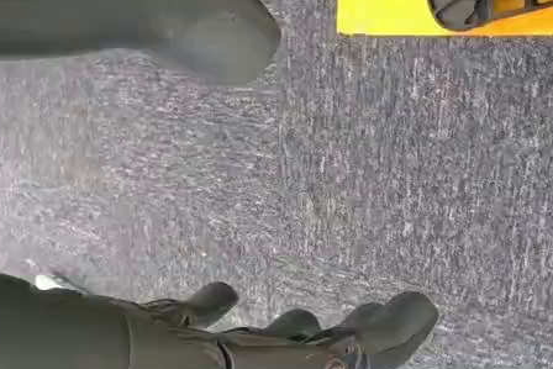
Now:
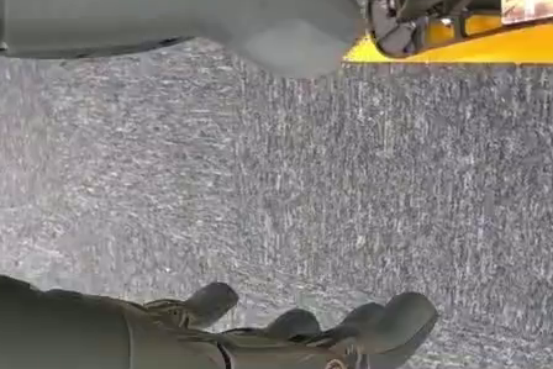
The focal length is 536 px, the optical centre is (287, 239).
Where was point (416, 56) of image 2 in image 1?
[479, 28]
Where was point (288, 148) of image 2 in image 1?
[334, 129]
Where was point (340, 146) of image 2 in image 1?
[390, 126]
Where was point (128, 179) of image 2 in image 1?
[167, 161]
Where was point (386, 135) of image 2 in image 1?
[442, 114]
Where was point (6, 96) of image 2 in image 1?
[49, 76]
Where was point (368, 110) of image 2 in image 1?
[423, 88]
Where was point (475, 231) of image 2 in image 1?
[537, 220]
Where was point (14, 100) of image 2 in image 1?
[56, 79]
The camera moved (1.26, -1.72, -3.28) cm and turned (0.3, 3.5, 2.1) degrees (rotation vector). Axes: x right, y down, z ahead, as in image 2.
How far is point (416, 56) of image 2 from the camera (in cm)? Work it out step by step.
Match in image 1: (479, 28)
Lens distortion: small
Without the rotation = (479, 28) rotated by (-0.3, -3.5, -2.1) degrees = (435, 29)
Shift in y = 29 − 56 = -27 px
Pixels from centre = 29 − 239 = -210 px
Depth = (focal length × move down − pixels from centre × move ahead) / shift = (536 × (-1.72) − (-210) × (-3.28)) / (-27) = (-921.92 − 688.8) / (-27) = -1610.72 / (-27) = 59.7 cm
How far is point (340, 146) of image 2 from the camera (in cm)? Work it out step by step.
Match in image 1: (390, 126)
Lens distortion: small
Without the rotation = (390, 126) rotated by (-0.3, -3.5, -2.1) degrees = (352, 127)
Shift in y = 127 − 146 = -19 px
Pixels from centre = 127 − 239 = -112 px
Depth = (focal length × move down − pixels from centre × move ahead) / shift = (536 × (-1.72) − (-112) × (-3.28)) / (-19) = (-921.92 − 367.36) / (-19) = -1289.28 / (-19) = 67.9 cm
